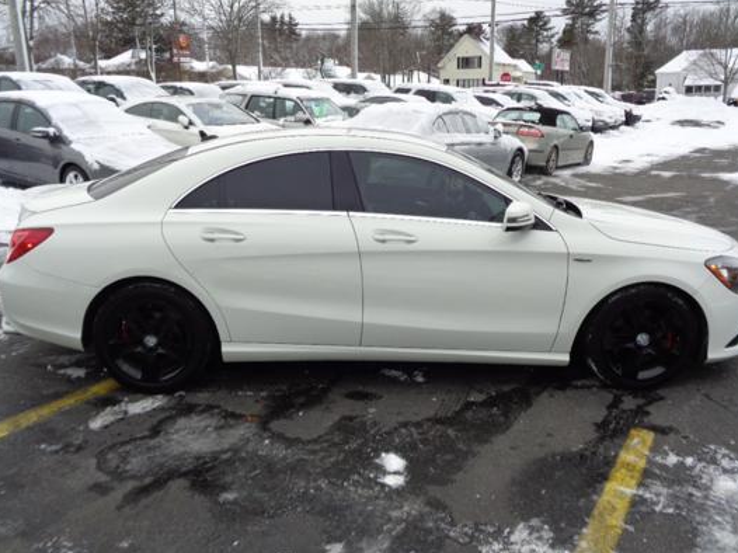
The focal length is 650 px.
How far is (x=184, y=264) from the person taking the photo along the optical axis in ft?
12.2

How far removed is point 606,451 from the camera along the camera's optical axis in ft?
11.0

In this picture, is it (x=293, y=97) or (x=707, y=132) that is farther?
(x=707, y=132)

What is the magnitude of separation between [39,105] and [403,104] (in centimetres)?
570

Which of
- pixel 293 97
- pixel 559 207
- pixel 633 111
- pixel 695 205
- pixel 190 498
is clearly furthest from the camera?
pixel 633 111

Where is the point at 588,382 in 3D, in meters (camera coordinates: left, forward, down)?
(-1.40, 4.13, 0.68)

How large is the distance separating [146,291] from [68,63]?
192 feet

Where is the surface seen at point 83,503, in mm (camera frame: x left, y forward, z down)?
(1270, 2895, 1008)

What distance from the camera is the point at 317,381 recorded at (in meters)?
4.10

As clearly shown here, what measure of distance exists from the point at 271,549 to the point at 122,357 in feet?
5.82

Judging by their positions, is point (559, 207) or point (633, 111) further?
point (633, 111)

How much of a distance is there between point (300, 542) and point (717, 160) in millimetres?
19109

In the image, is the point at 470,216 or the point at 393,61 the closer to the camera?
the point at 470,216

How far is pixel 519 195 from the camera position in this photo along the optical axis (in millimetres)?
3869

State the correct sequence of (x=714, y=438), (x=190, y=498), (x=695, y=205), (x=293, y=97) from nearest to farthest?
(x=190, y=498) < (x=714, y=438) < (x=695, y=205) < (x=293, y=97)

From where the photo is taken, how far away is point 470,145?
11460 mm

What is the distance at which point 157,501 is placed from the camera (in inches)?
114

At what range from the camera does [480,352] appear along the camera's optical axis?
3.87 metres

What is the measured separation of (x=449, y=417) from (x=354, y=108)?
15.9 m

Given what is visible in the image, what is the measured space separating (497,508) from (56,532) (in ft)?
6.15

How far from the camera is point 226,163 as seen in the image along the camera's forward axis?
3.86 metres

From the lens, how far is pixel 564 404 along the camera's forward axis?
3.84 metres

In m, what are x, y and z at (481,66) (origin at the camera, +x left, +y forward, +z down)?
(-13.84, 80.06, -25.66)
